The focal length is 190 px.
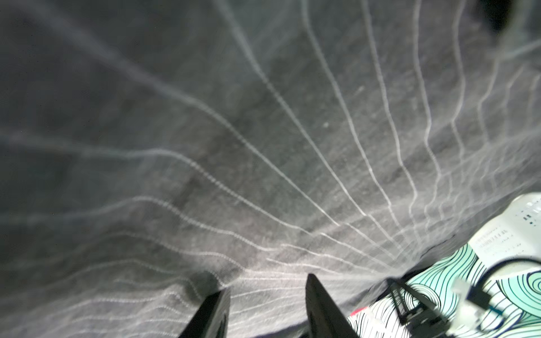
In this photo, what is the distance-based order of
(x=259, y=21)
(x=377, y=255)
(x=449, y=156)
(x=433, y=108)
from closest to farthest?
(x=259, y=21) < (x=433, y=108) < (x=449, y=156) < (x=377, y=255)

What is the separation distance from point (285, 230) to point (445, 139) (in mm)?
76

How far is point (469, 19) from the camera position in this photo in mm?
47

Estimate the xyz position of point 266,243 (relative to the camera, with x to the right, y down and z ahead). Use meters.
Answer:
(-0.001, 0.029, 0.083)

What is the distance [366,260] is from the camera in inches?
7.19

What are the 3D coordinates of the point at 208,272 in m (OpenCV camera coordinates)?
(-0.024, 0.038, 0.076)

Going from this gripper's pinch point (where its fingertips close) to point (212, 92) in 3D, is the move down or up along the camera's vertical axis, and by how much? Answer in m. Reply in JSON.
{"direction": "up", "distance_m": 0.066}

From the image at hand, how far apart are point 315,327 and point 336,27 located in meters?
0.095

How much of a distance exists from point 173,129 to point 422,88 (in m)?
0.068

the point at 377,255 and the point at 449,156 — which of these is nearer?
the point at 449,156

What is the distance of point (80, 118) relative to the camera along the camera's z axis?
0.033 m

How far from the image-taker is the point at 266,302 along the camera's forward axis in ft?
0.438

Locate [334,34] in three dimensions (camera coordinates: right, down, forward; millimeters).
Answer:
(14, -26, 39)

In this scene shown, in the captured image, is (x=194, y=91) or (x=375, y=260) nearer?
(x=194, y=91)

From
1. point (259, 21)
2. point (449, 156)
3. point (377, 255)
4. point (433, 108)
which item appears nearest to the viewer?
point (259, 21)

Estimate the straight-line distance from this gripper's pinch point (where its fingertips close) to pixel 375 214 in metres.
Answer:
0.071

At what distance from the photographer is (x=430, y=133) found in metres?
0.072

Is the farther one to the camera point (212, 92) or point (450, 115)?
point (450, 115)

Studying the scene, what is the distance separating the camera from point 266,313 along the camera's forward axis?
0.500 feet

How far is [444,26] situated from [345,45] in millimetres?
28

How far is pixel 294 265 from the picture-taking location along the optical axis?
113mm

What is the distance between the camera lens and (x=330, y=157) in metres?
0.062

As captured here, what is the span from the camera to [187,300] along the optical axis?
8.3cm

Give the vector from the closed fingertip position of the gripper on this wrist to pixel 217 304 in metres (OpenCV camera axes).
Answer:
(-0.018, -0.004, -0.022)

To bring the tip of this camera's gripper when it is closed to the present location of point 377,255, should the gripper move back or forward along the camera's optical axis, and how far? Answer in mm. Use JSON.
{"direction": "forward", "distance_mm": 93}

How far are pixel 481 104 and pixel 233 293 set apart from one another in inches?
5.18
